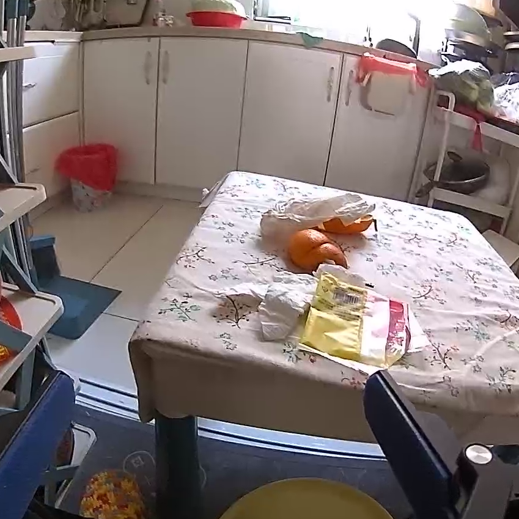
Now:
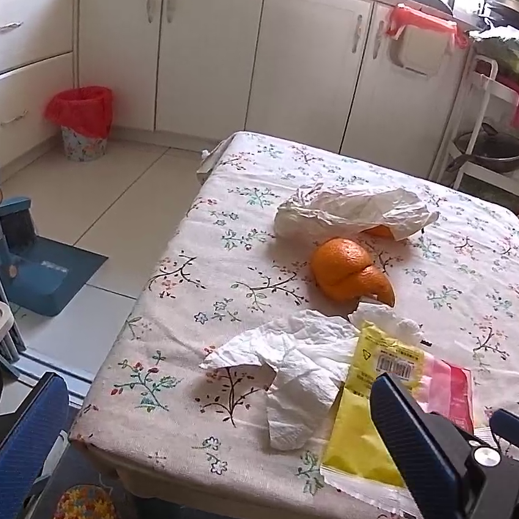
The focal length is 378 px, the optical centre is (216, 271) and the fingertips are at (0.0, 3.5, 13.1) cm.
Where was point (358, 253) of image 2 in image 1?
[318, 235]
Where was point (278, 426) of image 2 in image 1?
[268, 325]
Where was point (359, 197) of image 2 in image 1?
[318, 202]
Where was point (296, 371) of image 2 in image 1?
[276, 293]
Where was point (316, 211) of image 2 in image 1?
[289, 214]
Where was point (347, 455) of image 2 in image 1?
[316, 343]
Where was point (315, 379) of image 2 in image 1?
[289, 296]
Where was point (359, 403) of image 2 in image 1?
[321, 315]
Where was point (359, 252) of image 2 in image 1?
[318, 235]
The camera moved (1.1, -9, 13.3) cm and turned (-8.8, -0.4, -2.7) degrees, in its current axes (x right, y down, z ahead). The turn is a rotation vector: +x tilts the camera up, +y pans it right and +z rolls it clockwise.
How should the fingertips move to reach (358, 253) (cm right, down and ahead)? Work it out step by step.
Match in image 1: (318, 235)
Lens distortion: small
Without the rotation = (318, 235) rotated by (8.8, 0.4, 2.7) degrees = (327, 180)
Parallax in y = 180 - 253 = -73 px
Pixels from centre = 180 - 271 = -91 px
Depth = (focal length * move down - pixels from centre * move ahead) / parallax = (378 * (-9) - (-91) * 13.3) / (-73) = (-3402 - (-1210.3)) / (-73) = -2191.7 / (-73) = 30.0 cm
Right of the camera ~ 11.8 cm
Down from the camera ~ -1.5 cm
From the fingertips = (right, down, depth) - fingertips = (11.8, -1.5, 30.0) - (0.0, 3.5, 13.1) = (11.8, -5.0, 16.9) cm
Between the fingers? no
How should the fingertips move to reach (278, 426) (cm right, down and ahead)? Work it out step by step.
Match in image 1: (268, 325)
Lens distortion: too large to triangulate
Depth by eye ~ 19.9 cm
Right of the camera ~ 3.5 cm
Down from the camera ~ 8.8 cm
From the fingertips = (right, down, depth) - fingertips = (3.5, 8.8, 19.9) - (0.0, 3.5, 13.1) = (3.5, 5.3, 6.8) cm
Between the fingers? no
